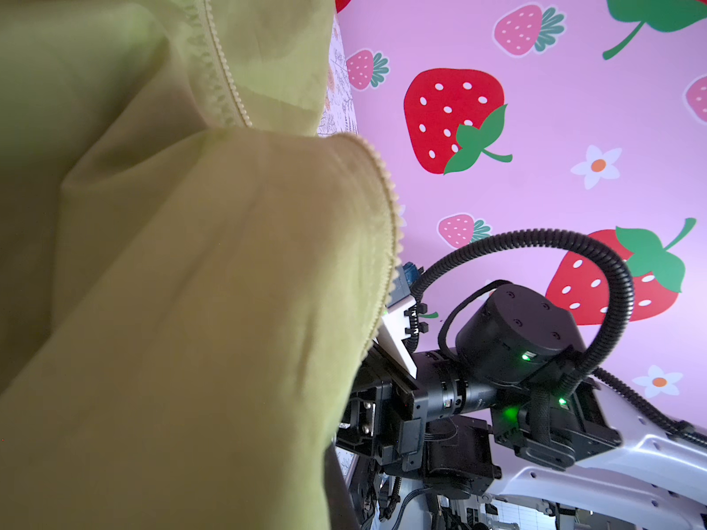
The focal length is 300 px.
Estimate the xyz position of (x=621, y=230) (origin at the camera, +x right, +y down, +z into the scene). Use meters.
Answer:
(0.446, -0.053, 0.574)

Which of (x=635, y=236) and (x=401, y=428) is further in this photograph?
(x=635, y=236)

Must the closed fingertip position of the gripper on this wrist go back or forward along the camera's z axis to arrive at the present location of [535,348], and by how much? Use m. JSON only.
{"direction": "forward", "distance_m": 0.133}

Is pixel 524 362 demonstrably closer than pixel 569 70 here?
Yes

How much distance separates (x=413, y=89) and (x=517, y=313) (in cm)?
51.7

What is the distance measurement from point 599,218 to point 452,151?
0.876 feet

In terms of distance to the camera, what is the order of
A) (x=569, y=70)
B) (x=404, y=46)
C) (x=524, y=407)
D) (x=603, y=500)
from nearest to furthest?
(x=524, y=407)
(x=603, y=500)
(x=569, y=70)
(x=404, y=46)

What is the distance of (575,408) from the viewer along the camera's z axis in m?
0.268

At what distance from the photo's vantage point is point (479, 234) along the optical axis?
0.639 metres

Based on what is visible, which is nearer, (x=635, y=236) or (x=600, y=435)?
(x=600, y=435)

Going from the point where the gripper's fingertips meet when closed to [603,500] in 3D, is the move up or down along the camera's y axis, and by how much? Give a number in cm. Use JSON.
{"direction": "down", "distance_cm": 18.3}

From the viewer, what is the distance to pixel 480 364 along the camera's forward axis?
25.1cm

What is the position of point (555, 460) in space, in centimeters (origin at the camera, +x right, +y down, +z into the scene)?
(16.2, 15.0, 26.1)

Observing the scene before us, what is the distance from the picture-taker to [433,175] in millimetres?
637

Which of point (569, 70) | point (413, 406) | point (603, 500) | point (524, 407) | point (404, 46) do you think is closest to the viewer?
point (413, 406)

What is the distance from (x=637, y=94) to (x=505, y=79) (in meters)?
0.182

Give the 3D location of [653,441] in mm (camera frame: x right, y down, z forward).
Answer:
(253, 141, 285)

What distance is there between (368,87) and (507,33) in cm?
24.3

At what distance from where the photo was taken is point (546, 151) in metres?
0.577

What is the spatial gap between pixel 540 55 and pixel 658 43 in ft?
0.461

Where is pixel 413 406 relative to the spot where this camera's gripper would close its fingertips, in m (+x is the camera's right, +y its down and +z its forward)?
(0.056, 0.041, 0.127)

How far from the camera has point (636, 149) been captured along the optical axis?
54.4cm

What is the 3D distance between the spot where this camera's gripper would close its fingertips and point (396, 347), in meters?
0.142

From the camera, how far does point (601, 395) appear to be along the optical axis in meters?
0.296

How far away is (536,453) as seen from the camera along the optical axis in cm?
25.8

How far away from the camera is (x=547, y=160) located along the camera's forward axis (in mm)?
580

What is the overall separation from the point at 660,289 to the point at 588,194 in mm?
190
